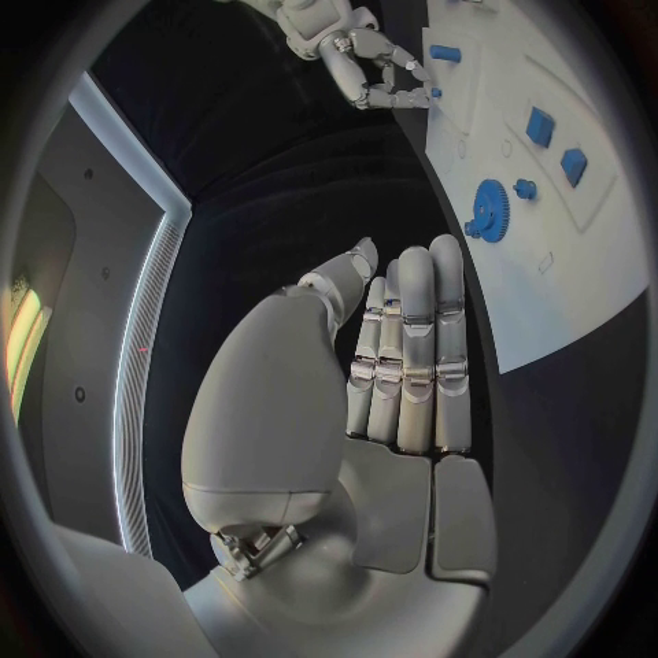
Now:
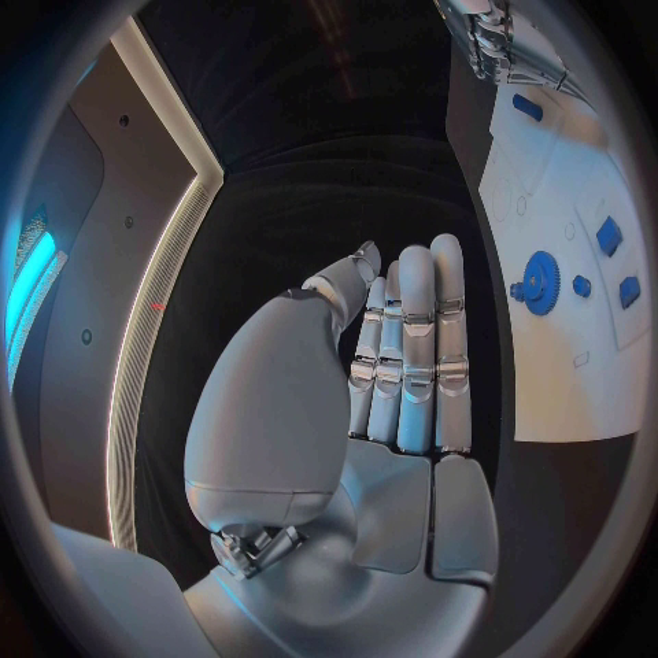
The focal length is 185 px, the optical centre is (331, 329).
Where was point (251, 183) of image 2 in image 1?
[218, 208]
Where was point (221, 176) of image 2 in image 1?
[189, 208]
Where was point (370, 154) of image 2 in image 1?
[328, 153]
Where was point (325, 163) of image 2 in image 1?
[286, 173]
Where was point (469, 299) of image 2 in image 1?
hidden
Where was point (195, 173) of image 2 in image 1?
[163, 211]
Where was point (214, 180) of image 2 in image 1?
[182, 214]
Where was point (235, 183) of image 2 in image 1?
[203, 212]
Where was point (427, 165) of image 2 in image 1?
[382, 150]
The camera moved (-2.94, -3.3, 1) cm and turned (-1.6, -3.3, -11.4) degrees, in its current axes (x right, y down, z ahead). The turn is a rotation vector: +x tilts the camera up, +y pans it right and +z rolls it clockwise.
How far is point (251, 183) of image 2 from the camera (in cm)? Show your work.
Match in image 1: (218, 208)
Lens distortion: too large to triangulate
Depth by eye ≈ 115.8 cm
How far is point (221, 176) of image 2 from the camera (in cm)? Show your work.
Match in image 1: (189, 208)
Lens distortion: too large to triangulate
Depth by eye ≈ 137.8 cm
